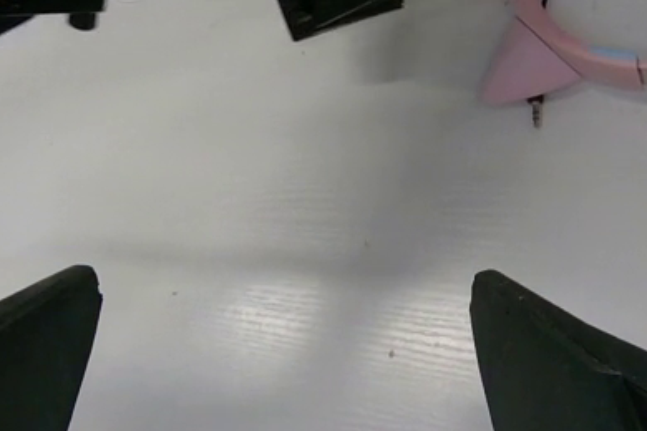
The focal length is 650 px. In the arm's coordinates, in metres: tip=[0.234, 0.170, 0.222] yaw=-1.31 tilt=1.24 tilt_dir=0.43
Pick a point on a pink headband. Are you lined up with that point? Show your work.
Pink headband: pixel (541, 60)
Going straight down, the gripper lands at: (483, 360)
Gap right in the image: about 0.045 m
Gap up in the image: about 0.154 m
Image right, in the arm's axes = (cos(yaw), sin(yaw)) = (cos(-1.31), sin(-1.31)) = (0.258, -0.966)
Image up, in the arm's axes = (-sin(yaw), cos(yaw)) = (0.966, 0.258)
Move = gap right * image right + gap up * image up = 0.045 * (0.258, -0.966) + 0.154 * (0.966, 0.258) = (0.160, -0.004) m
Target = tip + move = (0.234, 0.170) + (0.160, -0.004) = (0.394, 0.166) m
Distance to move = sqrt(0.160^2 + (-0.004)^2) = 0.160 m
Lined up (within 0.02 m)? 0.160 >= 0.02, so no
